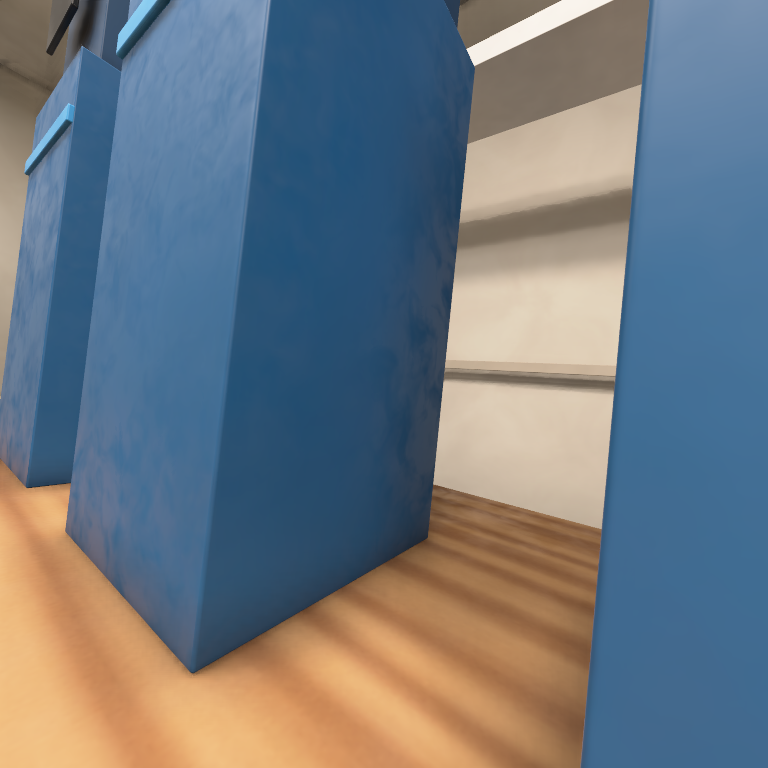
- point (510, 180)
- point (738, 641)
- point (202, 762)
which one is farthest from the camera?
point (510, 180)

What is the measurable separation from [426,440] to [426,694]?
199mm

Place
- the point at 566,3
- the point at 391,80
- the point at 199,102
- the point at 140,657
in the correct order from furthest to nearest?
the point at 566,3, the point at 391,80, the point at 199,102, the point at 140,657

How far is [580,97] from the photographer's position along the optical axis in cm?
113.1

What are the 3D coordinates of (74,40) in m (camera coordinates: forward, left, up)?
(0.507, 0.445, 0.494)

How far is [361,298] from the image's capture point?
0.826 ft

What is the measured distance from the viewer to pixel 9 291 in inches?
106.52

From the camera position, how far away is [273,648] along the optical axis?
19.4 cm

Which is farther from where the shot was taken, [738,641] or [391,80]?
[391,80]

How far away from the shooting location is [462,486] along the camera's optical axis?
66.03 inches

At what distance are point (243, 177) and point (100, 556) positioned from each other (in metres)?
0.269

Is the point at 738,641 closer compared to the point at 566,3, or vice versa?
the point at 738,641

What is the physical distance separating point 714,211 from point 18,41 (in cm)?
413.3

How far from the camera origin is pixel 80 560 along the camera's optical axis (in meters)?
0.259

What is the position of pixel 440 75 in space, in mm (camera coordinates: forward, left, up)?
(318, -51, 278)

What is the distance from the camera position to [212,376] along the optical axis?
18.0 cm

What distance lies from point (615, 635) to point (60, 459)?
0.539 meters

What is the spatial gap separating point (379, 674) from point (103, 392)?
0.271 m

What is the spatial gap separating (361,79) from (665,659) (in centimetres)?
31.5

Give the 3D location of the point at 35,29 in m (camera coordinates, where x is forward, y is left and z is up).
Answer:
(2.289, 2.263, 2.302)

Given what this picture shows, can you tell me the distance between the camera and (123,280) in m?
0.264

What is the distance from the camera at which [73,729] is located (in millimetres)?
141

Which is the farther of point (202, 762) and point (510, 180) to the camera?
point (510, 180)
